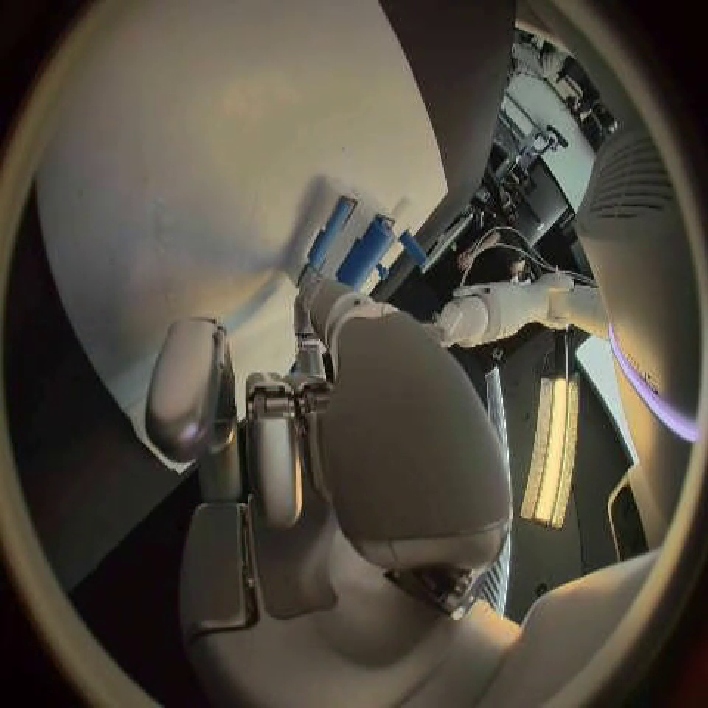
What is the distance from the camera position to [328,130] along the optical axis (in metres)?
0.066

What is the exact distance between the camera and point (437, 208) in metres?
0.301

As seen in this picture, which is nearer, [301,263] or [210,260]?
[210,260]

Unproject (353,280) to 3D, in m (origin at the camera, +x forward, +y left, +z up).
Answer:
(0.144, -0.003, 0.043)

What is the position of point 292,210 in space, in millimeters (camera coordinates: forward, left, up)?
(89, 28, 58)

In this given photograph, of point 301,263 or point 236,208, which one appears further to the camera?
point 301,263

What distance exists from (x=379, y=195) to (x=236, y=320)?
129 mm

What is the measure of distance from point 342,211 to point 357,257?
0.039m

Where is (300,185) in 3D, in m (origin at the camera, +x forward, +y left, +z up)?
(0.080, 0.023, 0.064)

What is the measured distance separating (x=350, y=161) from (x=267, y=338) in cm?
13.0

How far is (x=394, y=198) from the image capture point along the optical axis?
0.157m

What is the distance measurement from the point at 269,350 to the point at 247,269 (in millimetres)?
104

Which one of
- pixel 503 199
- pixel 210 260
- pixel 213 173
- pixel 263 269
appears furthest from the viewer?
pixel 503 199

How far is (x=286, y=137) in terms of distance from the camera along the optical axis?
0.186ft

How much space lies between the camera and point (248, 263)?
91 millimetres

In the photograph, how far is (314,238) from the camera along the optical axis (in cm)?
10.8

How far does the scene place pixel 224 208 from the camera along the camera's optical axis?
0.197ft

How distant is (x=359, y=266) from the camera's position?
137 mm

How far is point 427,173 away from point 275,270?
0.170 meters

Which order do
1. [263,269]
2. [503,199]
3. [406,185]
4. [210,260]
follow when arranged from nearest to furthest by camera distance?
[210,260] < [263,269] < [406,185] < [503,199]

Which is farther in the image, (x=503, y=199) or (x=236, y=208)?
(x=503, y=199)

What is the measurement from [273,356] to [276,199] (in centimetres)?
15.2

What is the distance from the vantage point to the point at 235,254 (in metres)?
0.080
